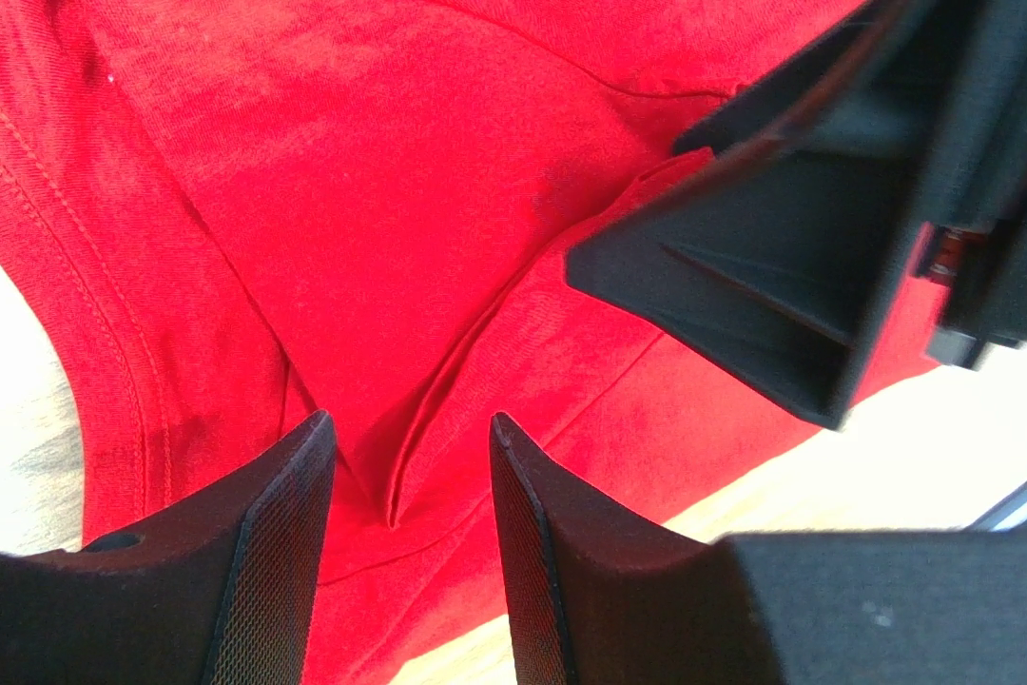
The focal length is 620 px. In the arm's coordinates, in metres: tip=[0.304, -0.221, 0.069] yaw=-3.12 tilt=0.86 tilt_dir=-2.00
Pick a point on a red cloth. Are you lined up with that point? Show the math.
Red cloth: at (277, 186)
Spot straight below the gripper: (353, 397)
Gap right in the picture ≈ -0.021 m
Gap up in the picture ≈ 0.060 m
Picture right, in the arm's axes = (cos(yaw), sin(yaw)) = (cos(-3.12), sin(-3.12)) = (-1.000, -0.022)
Picture up, in the arm's axes = (-sin(yaw), cos(yaw)) = (0.022, -1.000)
Move = gap right × picture right + gap up × picture up = -0.021 × (-1.000, -0.022) + 0.060 × (0.022, -1.000) = (0.022, -0.060) m
New position = tip + move = (0.304, -0.221) + (0.022, -0.060) = (0.326, -0.281) m
Length of the move = √(0.022² + (-0.060)²) = 0.064 m
Lined up (within 0.02 m)? 0.064 ≥ 0.02, so no
